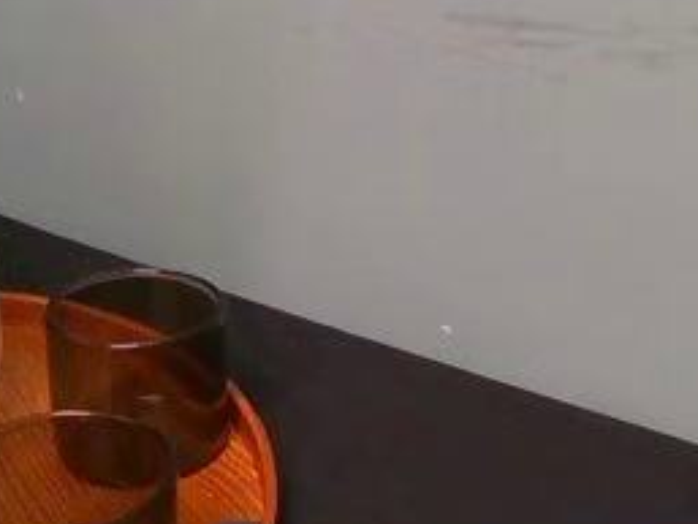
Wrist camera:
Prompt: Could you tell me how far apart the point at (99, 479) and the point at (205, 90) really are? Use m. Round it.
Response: 0.26 m

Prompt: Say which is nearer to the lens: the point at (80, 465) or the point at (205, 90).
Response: the point at (80, 465)

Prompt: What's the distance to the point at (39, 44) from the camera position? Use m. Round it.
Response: 0.63 m

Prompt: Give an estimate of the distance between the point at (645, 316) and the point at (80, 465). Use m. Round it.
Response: 0.24 m

